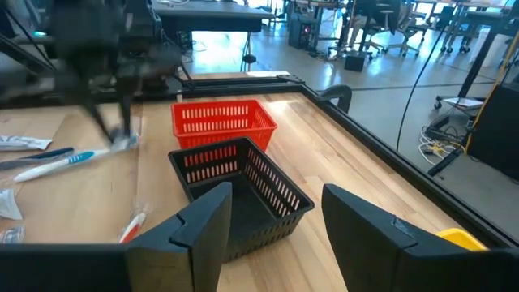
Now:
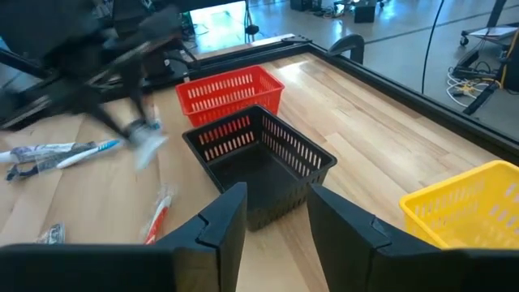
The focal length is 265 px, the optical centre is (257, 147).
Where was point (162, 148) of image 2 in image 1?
[143, 162]
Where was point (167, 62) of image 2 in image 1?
[163, 76]
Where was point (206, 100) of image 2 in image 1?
[198, 124]
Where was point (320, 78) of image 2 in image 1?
[308, 119]
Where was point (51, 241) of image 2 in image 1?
[5, 242]
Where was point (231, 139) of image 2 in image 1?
[215, 166]
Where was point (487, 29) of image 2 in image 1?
[458, 99]
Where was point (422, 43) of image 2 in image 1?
[402, 99]
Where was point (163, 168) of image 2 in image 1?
[141, 182]
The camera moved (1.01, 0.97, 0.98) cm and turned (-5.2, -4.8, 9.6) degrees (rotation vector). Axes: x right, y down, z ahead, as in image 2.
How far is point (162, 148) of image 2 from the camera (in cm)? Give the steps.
Match in image 1: (143, 162)
Lens distortion: small
Corrected for the turn = (143, 162) rotated by (5.2, 4.8, -9.6) degrees = (171, 154)
Disparity in x = 171 - 162 = 9 px, too small to triangulate
Estimated depth ≈ 39.9 cm
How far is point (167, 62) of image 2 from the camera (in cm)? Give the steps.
Match in image 1: (163, 76)
Lens distortion: small
Corrected for the turn = (163, 76) rotated by (5.2, 4.8, -9.6) degrees = (173, 67)
Disparity in x = 173 - 167 = 6 px, too small to triangulate
Estimated depth ≈ 58.4 cm
